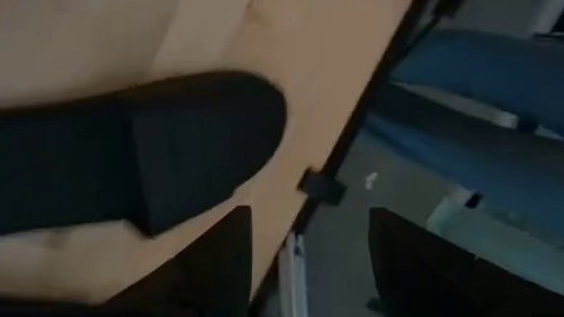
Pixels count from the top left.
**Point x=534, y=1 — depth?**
191.0 cm

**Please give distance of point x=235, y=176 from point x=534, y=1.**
215.8 cm

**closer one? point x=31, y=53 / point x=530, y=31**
point x=31, y=53

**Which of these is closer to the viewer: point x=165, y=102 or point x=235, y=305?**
point x=235, y=305

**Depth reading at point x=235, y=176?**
30.2 cm

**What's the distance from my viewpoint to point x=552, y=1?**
196.8 cm

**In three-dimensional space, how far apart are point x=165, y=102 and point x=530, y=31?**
222.6 cm

